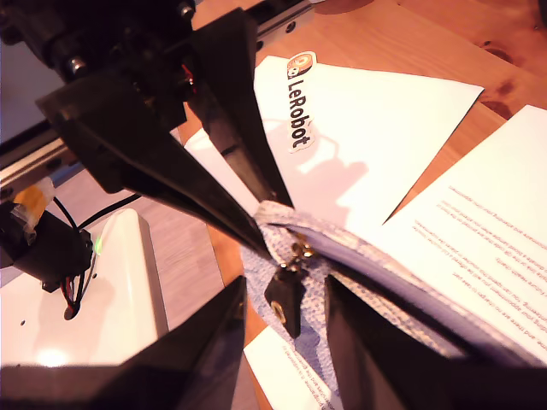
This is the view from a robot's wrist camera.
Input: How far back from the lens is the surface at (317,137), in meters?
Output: 0.404 meters
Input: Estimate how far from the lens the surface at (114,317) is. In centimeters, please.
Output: 37.5 centimeters
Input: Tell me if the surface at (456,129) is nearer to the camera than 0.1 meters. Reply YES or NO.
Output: NO
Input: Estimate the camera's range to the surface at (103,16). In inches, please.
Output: 5.9 inches
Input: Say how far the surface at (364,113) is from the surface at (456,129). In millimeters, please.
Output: 94 millimeters
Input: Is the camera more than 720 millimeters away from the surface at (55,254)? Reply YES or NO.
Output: NO
